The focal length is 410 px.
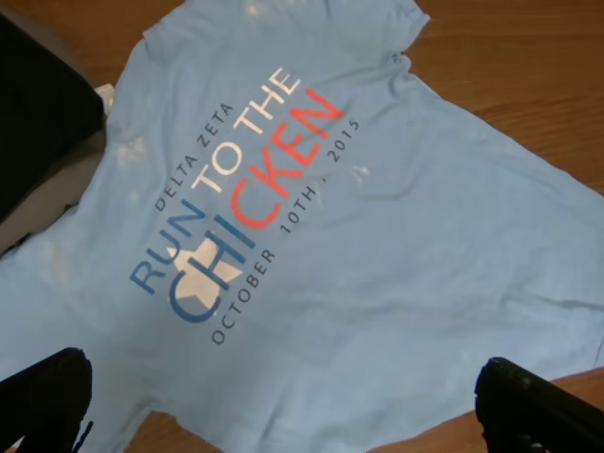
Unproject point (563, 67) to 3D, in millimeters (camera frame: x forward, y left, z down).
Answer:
(564, -355, -217)

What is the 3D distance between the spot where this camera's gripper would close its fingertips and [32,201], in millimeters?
376

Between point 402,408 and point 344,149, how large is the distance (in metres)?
0.310

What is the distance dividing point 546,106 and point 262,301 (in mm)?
453

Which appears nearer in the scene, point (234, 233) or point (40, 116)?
point (40, 116)

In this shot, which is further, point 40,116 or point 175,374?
point 175,374

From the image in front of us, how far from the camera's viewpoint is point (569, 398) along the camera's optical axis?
2.88 inches

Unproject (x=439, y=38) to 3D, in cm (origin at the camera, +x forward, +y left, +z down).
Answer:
(53.9, -18.0, -24.6)

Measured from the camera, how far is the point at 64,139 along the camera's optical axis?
14.05 inches

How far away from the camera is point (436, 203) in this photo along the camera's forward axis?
0.509m

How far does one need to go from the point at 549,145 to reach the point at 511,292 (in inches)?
7.99

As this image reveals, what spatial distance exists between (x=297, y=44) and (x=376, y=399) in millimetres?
434

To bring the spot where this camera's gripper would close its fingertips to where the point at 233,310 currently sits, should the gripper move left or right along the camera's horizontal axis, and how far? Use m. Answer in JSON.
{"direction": "left", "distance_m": 0.072}

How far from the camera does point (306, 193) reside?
1.585 feet

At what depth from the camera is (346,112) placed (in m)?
0.504

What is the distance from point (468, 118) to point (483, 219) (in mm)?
130

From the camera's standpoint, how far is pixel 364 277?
481 mm

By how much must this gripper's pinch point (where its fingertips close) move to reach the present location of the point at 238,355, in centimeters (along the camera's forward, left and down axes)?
(35.3, 6.6, 10.8)

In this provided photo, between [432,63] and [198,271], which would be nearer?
[198,271]

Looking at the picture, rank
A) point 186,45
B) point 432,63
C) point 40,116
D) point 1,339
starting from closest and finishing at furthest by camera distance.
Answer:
point 40,116
point 1,339
point 186,45
point 432,63

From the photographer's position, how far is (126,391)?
424 mm

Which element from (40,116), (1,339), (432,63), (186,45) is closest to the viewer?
(40,116)

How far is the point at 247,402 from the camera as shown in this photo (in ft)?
1.454

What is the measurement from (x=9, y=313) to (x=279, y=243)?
11.65 inches

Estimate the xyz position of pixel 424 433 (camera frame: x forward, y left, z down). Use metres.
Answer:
(0.472, -0.141, 0.238)

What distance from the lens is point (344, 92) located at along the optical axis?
50.7cm

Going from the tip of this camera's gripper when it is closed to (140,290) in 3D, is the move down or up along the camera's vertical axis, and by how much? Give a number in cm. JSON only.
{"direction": "down", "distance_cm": 3.5}
